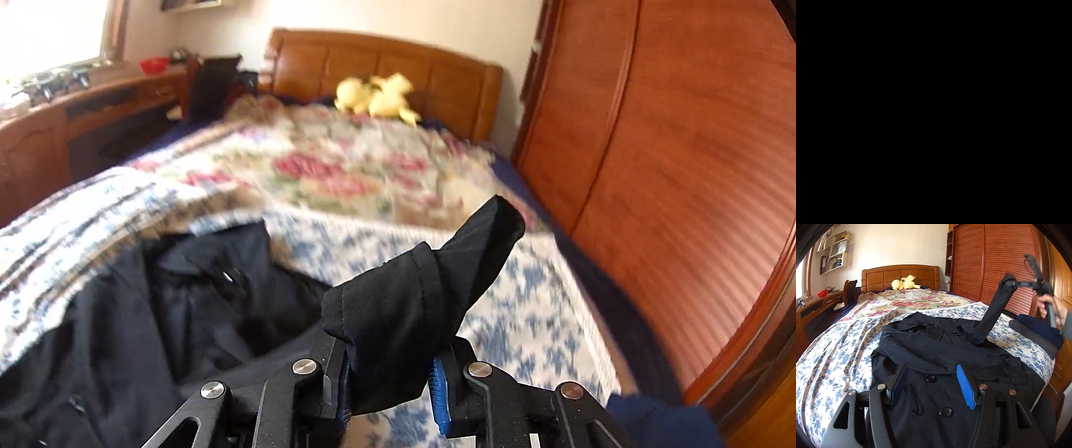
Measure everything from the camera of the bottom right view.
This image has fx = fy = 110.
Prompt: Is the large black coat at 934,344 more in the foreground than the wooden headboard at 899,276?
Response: yes

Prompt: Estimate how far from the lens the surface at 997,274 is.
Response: roughly 79.8 cm

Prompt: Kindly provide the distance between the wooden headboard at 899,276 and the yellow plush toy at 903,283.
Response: roughly 24.4 cm

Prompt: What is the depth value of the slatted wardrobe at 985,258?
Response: roughly 85.4 cm

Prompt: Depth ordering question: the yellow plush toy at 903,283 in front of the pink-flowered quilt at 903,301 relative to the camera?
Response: no

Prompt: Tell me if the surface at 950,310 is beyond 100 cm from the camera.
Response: no

